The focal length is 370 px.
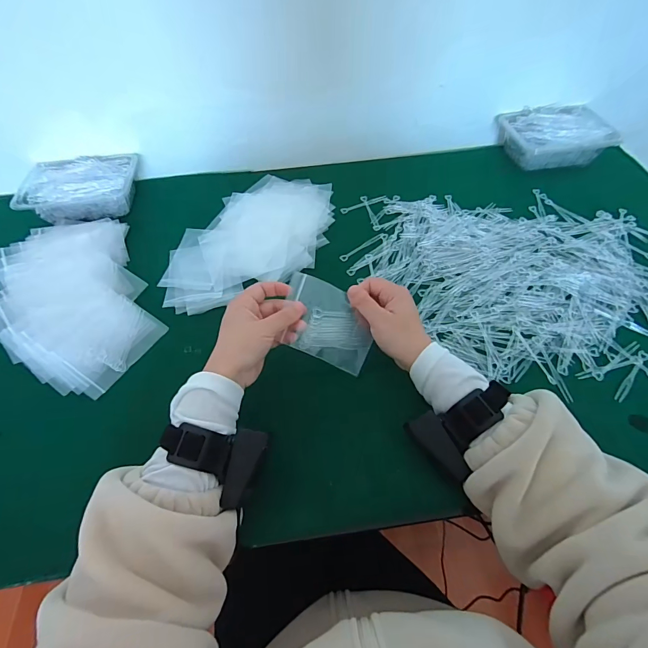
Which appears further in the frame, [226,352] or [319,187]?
[319,187]

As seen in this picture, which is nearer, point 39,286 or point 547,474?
point 547,474

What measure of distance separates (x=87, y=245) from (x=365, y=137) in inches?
24.39

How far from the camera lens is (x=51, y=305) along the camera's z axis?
47.4 cm

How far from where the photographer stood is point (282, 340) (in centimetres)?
40.2

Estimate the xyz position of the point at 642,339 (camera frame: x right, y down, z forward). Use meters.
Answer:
(0.401, 0.020, 0.461)

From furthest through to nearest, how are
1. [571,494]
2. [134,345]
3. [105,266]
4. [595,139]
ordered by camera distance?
1. [595,139]
2. [105,266]
3. [134,345]
4. [571,494]

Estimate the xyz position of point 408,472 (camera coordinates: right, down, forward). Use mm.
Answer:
(112, 196, 483)

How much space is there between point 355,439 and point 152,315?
0.325 metres

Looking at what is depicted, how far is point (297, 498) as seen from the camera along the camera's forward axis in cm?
49.1

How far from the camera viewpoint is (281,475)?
50.0 centimetres

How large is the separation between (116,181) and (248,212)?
220 millimetres

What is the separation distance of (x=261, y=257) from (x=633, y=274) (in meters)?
0.520

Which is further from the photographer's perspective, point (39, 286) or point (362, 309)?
point (39, 286)

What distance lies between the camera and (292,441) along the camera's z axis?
514mm

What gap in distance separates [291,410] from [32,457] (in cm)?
44.8

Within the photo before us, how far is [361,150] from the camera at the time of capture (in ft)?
2.793

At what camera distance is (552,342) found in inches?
17.88

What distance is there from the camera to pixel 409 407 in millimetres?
499

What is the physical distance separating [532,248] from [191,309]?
501mm

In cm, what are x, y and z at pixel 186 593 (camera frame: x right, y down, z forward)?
(-10.6, 20.8, 28.2)

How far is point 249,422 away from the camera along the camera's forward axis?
50.5 centimetres

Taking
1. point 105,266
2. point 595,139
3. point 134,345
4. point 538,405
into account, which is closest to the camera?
point 538,405
